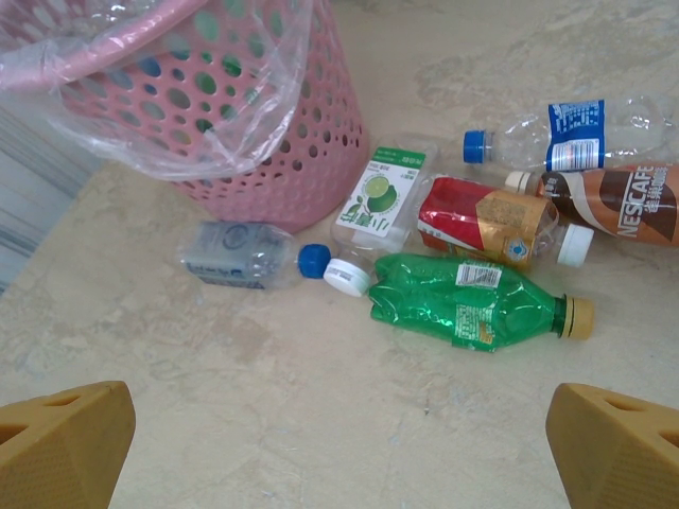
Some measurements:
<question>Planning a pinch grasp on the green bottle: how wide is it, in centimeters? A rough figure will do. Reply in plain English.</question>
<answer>Around 6 cm, I'd say.</answer>
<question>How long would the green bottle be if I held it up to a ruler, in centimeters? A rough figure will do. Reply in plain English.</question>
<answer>It comes to about 16 cm.</answer>
